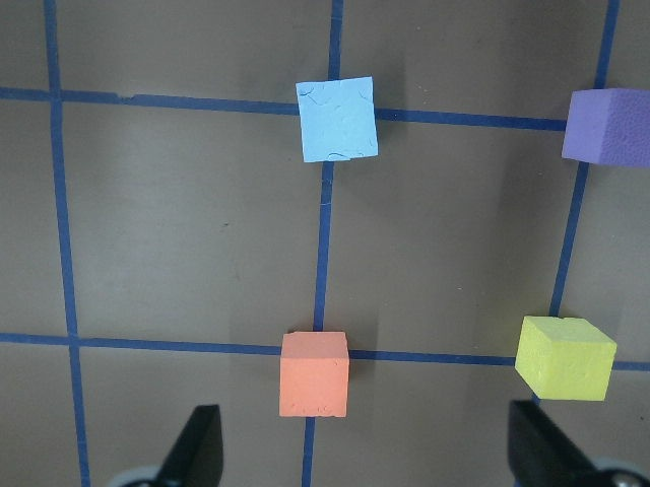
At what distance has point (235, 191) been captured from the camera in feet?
1.433

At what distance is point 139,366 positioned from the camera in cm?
48.1

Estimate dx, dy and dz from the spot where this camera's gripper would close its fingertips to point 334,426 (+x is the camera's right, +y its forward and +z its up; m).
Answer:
(-0.004, 0.341, -0.137)

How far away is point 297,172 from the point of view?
17.07 inches

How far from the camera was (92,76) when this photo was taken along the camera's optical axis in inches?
16.12

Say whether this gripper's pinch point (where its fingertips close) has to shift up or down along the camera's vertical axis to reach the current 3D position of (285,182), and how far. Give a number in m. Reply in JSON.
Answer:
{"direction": "up", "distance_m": 0.114}

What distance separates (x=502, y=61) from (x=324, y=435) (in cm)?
40.7

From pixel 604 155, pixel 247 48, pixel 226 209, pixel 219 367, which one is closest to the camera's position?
pixel 604 155

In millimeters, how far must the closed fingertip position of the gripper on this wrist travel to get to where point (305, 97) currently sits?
263

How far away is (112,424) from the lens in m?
0.497

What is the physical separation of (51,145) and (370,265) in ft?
1.022

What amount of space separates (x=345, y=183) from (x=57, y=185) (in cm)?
26.5

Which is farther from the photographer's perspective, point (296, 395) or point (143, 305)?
point (143, 305)

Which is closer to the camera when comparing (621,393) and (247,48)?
(247,48)

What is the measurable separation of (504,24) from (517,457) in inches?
14.87

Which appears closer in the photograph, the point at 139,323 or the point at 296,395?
the point at 296,395

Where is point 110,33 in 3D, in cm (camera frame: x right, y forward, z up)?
(-18.5, 40.1, 17.9)

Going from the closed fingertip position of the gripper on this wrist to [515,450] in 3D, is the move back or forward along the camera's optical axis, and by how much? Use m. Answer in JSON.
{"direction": "back", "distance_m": 0.020}

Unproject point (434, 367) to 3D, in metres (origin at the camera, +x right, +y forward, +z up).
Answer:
(0.110, 0.486, -0.128)

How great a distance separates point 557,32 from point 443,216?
0.185 metres

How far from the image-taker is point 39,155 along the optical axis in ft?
1.397

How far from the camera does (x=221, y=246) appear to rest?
0.450 metres

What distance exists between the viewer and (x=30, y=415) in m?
0.493

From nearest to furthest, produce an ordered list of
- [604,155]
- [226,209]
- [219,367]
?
[604,155] → [226,209] → [219,367]

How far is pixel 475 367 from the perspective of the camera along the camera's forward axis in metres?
0.487

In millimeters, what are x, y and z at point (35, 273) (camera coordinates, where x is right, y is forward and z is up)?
(-281, 454, -29)

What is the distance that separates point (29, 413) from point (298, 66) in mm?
446
